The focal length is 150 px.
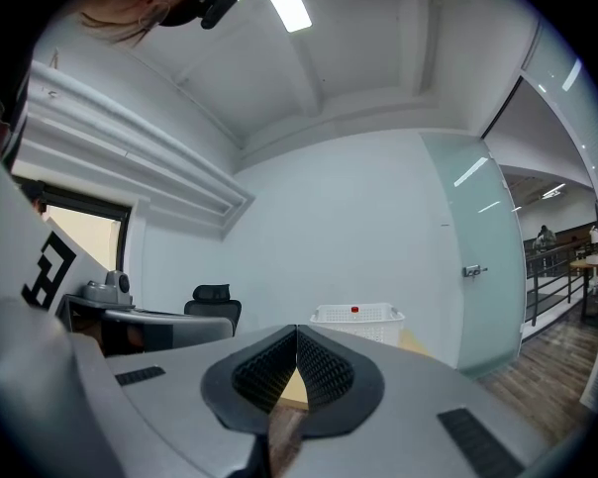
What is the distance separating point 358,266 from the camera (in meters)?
1.186

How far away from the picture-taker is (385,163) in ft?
4.109

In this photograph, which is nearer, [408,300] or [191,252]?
[408,300]

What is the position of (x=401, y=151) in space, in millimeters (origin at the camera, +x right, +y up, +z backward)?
(1013, 885, -1217)

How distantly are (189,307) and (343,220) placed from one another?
60.73 inches

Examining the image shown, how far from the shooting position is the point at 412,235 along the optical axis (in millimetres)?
1084

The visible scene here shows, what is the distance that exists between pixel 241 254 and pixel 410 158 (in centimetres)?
201.7

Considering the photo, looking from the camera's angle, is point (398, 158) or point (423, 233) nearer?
point (423, 233)

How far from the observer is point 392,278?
1080 millimetres

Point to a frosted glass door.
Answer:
(479, 279)

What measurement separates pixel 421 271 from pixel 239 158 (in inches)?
102.63

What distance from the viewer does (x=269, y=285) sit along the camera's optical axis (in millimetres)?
1415

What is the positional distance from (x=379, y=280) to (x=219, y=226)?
5.936ft

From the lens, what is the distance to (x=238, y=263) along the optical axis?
5.180 ft

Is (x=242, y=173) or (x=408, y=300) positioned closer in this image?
(x=408, y=300)

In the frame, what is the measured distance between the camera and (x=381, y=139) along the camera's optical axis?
4.270 ft

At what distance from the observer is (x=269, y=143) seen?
190.6 centimetres

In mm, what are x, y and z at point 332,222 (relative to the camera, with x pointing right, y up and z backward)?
(298, 153, -1326)
